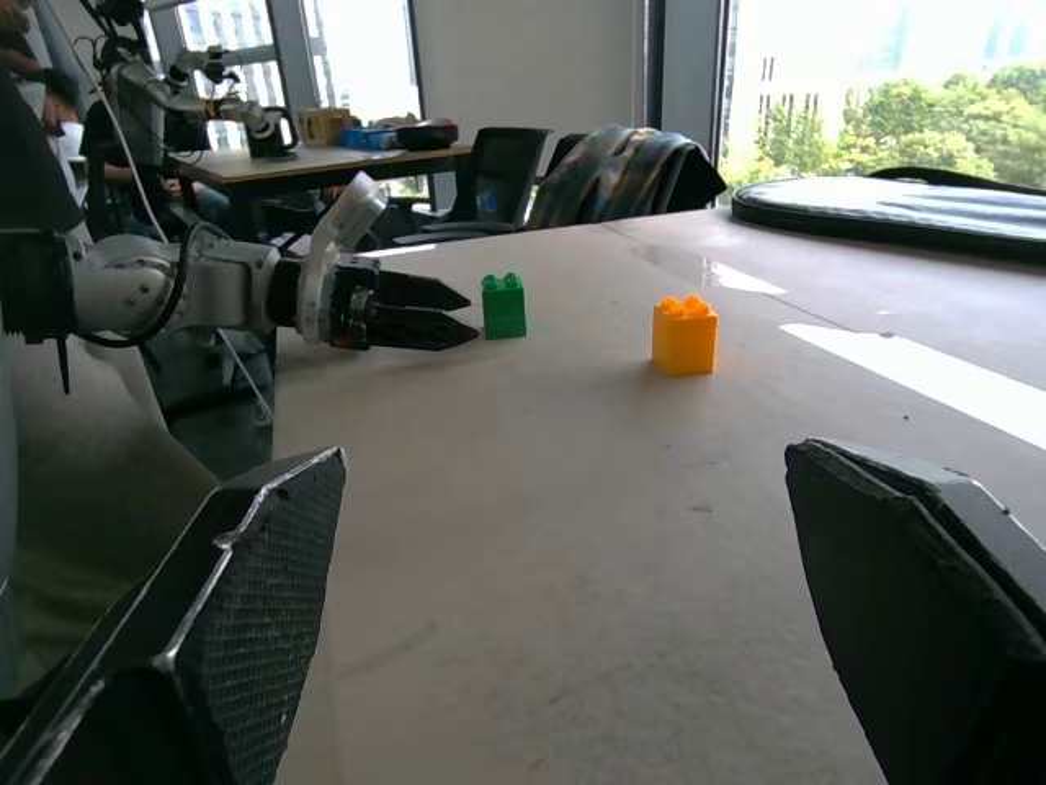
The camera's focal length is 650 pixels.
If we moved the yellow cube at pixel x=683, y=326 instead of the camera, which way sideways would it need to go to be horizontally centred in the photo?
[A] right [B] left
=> B
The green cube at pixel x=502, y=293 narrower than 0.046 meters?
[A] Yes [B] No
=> A
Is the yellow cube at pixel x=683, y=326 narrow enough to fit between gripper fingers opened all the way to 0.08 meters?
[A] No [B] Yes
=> B
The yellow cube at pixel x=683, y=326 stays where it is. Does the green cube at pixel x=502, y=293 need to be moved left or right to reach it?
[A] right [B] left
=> A
